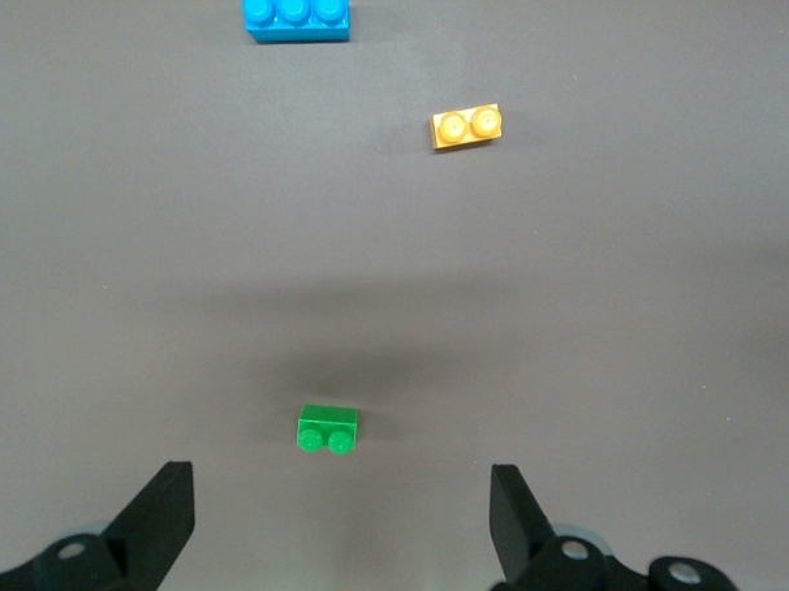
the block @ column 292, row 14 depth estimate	44.7 cm
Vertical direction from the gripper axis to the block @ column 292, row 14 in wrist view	Up
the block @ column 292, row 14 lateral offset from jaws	6.5 cm left
